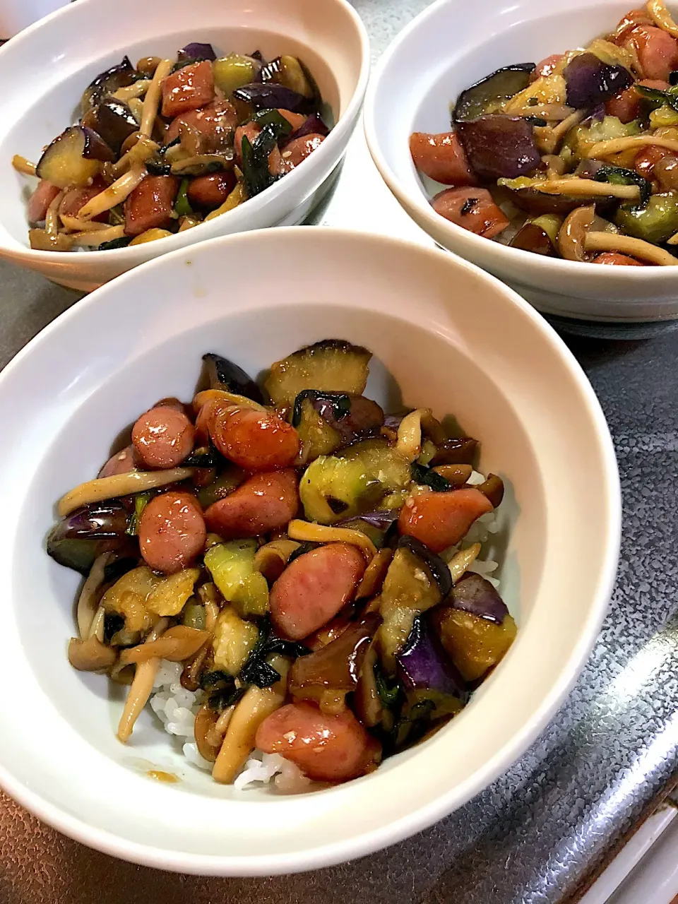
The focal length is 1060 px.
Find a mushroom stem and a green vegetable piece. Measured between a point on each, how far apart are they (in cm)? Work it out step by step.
Mushroom stem: at (140, 687), depth ~ 32.0 cm
Green vegetable piece: at (352, 481), depth ~ 32.9 cm
Difference in the image plane ~ 8.9 cm
Depth difference = 32.9 - 32.0 = 0.9 cm
Distance = sqrt(difference in the image plane**2 + depth difference**2) = sqrt(8.9**2 + 0.9**2) = 8.9 cm
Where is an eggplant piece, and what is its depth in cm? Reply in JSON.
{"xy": [409, 595], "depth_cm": 29.7}
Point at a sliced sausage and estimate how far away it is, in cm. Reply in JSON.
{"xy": [319, 742], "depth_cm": 28.4}
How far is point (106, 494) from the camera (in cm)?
34.2
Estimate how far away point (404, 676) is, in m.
0.287
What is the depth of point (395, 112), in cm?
41.6
